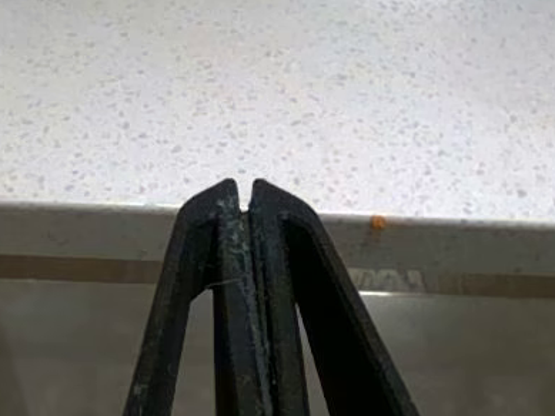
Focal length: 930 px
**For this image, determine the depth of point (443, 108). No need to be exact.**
about 0.50 m

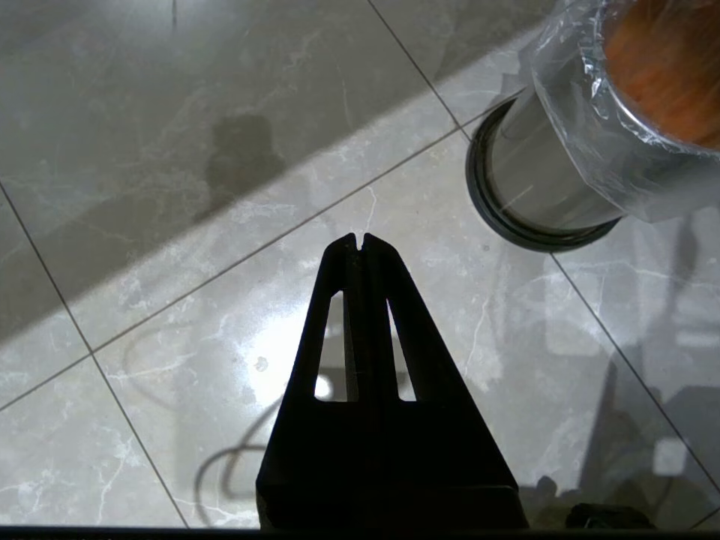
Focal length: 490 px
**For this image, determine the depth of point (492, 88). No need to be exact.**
about 0.74 m

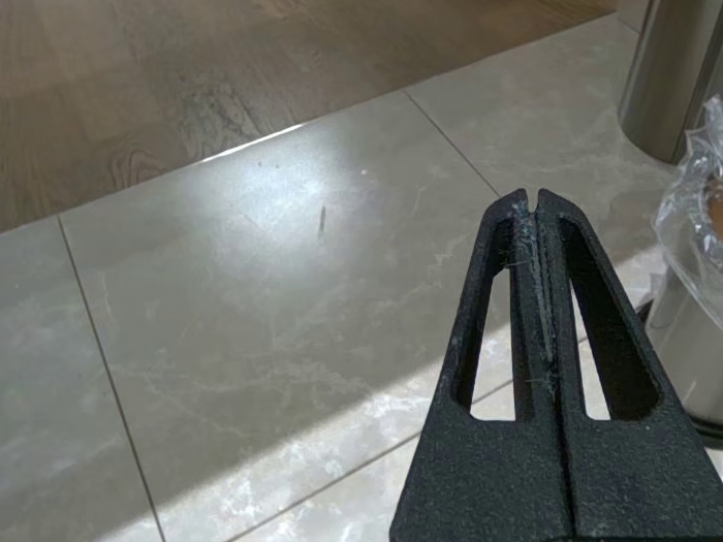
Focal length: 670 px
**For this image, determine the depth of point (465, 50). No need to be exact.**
about 1.33 m

